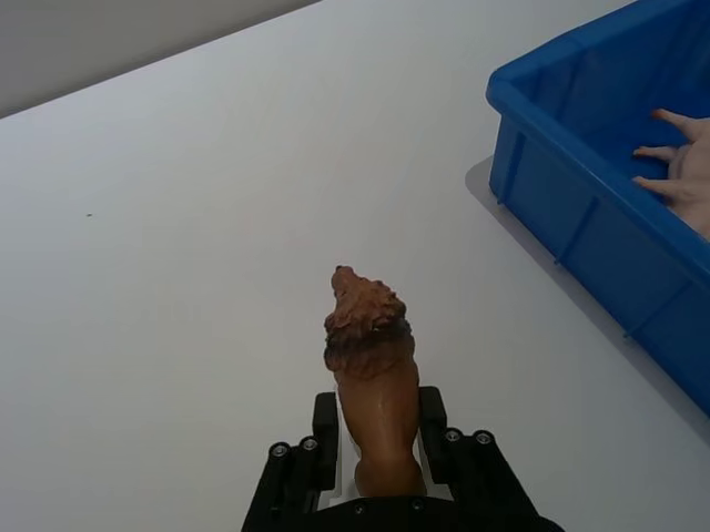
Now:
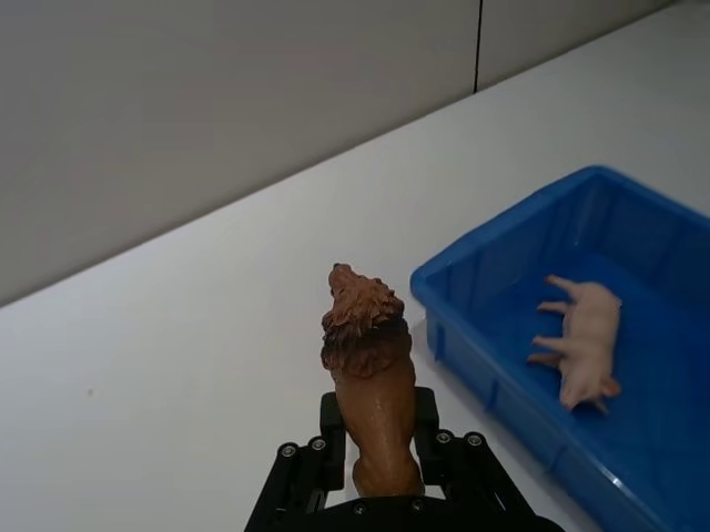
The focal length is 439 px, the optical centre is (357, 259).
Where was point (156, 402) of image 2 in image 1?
[161, 226]
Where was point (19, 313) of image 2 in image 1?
[8, 126]
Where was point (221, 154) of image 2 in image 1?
out of view
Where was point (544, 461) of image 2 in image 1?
[627, 320]
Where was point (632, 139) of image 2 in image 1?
out of view
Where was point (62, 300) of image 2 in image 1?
[57, 116]
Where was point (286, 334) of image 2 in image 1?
[316, 164]
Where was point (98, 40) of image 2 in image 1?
out of view
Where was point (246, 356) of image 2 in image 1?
[267, 184]
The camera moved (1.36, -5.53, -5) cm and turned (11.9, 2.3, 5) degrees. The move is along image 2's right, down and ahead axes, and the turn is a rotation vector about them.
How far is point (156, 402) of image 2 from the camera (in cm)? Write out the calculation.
Same point in image 1: (161, 226)
Lens distortion: small
Without the rotation = (161, 226) rotated by (-11.9, -2.3, -5) degrees = (139, 336)
Shift in y = 336 - 402 = -66 px
Pixels from centre = 336 - 259 = 77 px
Depth = (focal length * move down - pixels from centre * move ahead) / shift = (439 * (-5.53) - 77 * (-5)) / (-66) = (-2427.67 - (-385)) / (-66) = -2042.67 / (-66) = 30.9 cm
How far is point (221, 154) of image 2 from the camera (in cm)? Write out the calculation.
Same point in image 1: out of view, so can't triangulate
Estimated depth ≈ 43.3 cm
